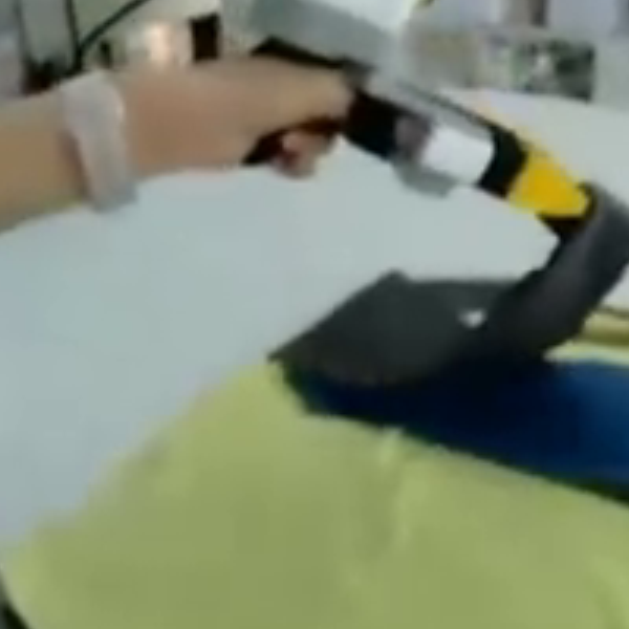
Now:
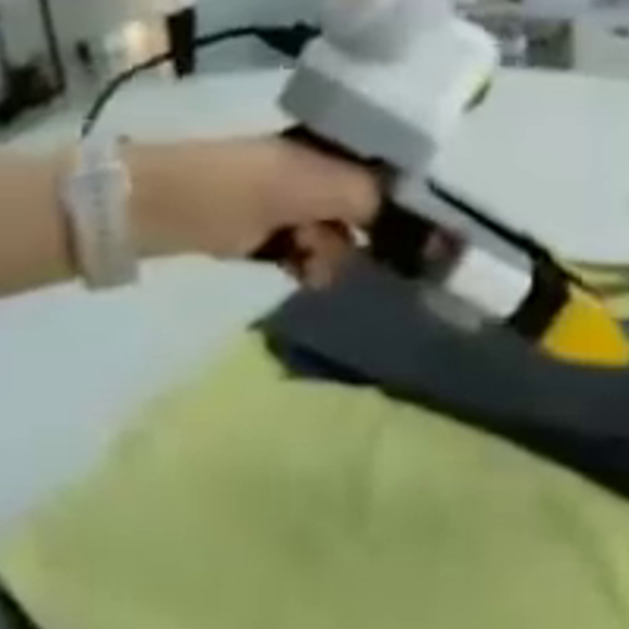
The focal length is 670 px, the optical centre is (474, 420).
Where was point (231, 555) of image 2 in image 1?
[239, 584]
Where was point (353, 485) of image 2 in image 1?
[366, 520]
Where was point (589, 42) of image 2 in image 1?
[611, 69]
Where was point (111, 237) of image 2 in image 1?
moved
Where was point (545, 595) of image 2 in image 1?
out of view
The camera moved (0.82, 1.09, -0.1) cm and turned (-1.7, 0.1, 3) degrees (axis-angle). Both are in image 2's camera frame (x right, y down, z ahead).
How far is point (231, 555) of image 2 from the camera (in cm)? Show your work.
Match in image 1: (239, 584)
Lens distortion: too large to triangulate
Depth by eye ≈ 30.7 cm
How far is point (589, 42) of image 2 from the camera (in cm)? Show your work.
Match in image 1: (611, 69)
Lens distortion: too large to triangulate
Depth by eye ≈ 220.1 cm
